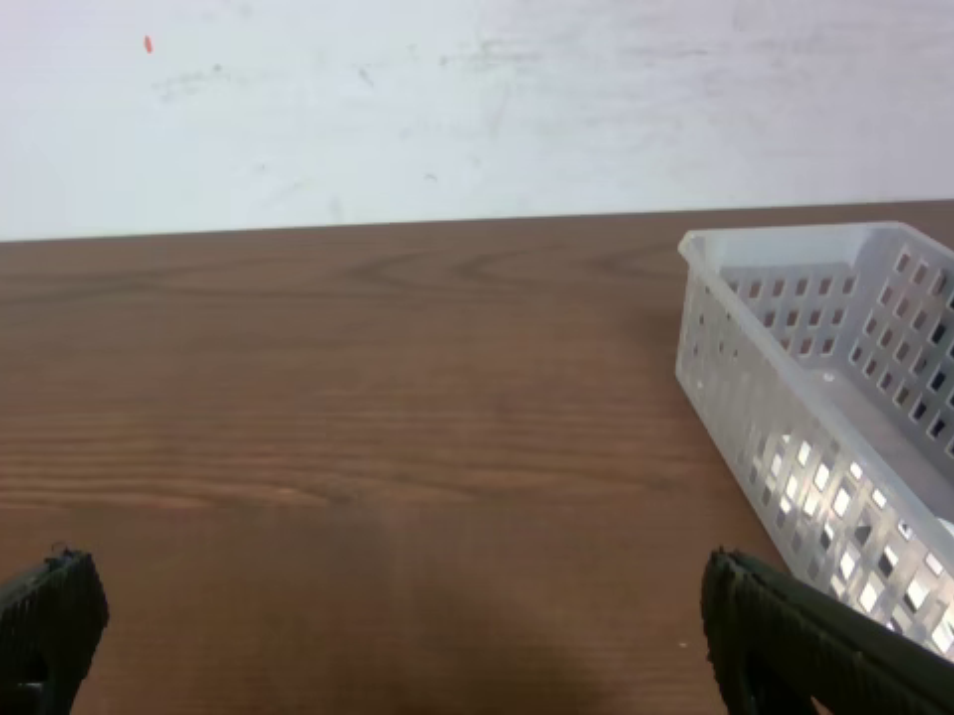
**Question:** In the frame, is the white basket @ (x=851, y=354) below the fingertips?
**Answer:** no

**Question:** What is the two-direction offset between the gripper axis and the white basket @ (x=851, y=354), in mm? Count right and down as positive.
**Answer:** (276, 96)

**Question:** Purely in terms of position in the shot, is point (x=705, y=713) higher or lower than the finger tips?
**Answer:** lower

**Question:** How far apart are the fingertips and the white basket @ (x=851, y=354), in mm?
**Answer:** 404

